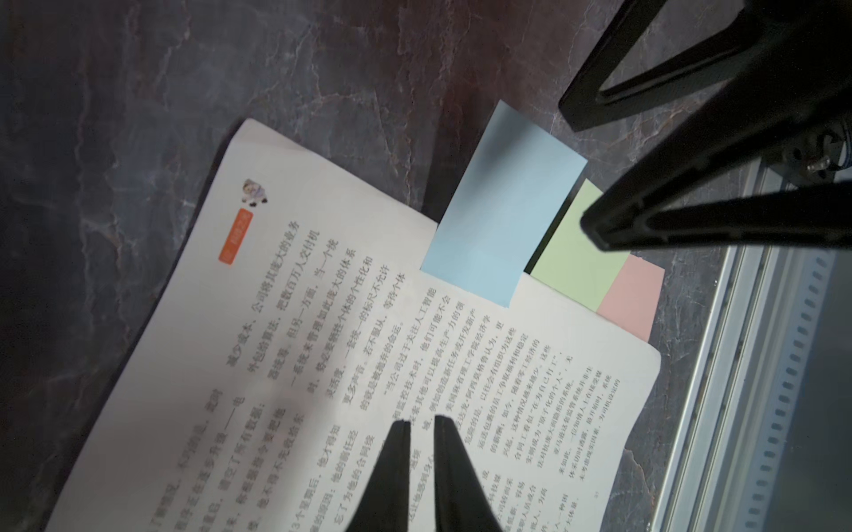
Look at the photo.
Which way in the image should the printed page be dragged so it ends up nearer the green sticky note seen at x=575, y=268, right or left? Right.
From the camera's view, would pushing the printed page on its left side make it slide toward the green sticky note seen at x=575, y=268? Yes.
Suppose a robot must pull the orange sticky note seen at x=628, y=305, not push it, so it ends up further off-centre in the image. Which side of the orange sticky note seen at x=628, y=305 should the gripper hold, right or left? Right.
